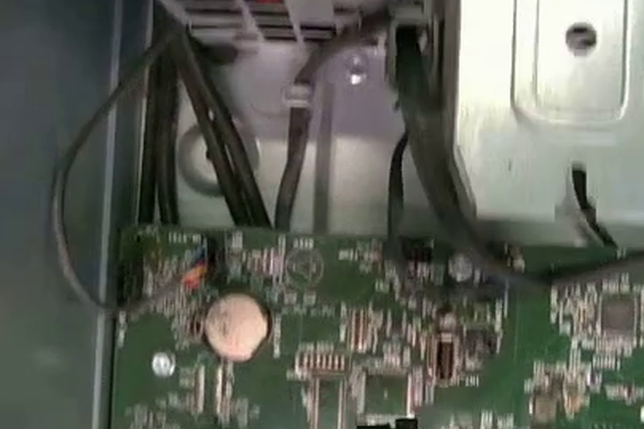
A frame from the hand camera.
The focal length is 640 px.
Depth reading at the coin battery, in cm? Answer in a sentence.
Answer:
The coin battery has a depth from the camera of 19.8cm.
Judging by the image, how wide do you think the coin battery is, in cm? Answer in a sentence.
Answer:
The estimated width of the coin battery is 2.0cm.
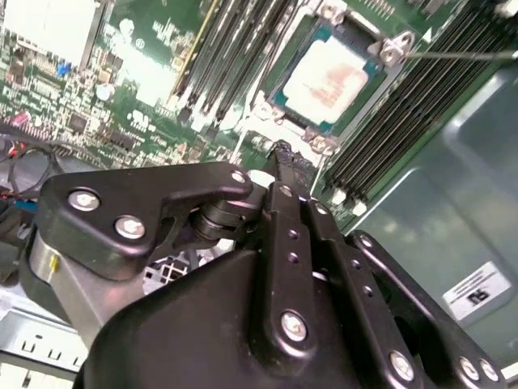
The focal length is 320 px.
Depth reading at the cpu, in cm? Answer in a sentence.
Answer:
The cpu has a depth from the camera of 20.0cm.
Judging by the image, how wide do you think the cpu is, in cm? Answer in a sentence.
Answer:
The estimated width of the cpu is 4.3cm.
